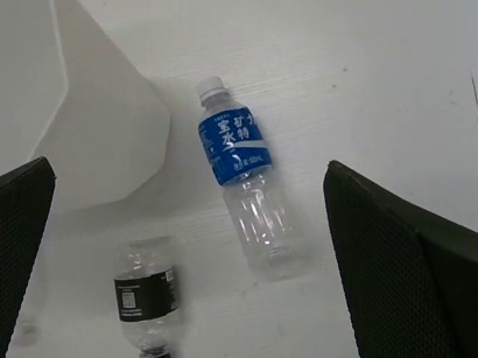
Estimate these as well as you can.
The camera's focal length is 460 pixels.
Operator: Does the black label fit in 3 cm of space side to side? Yes or no?
Robot: no
Operator: How wide must the gripper open to fit around the blue-labelled bottle (centimetres)?
Robot: approximately 6.1 cm
Operator: What would the blue-labelled bottle measure tip to tip (centimetres)?
Robot: approximately 23.2 cm
Operator: How long is the black label (centimetres)?
Robot: approximately 5.8 cm
Operator: Find the depth of the black label. [centimetres]
Robot: approximately 46.4 cm
Operator: What distance is the blue-labelled bottle from the camera at (centimetres)?
Robot: approximately 46.4 cm
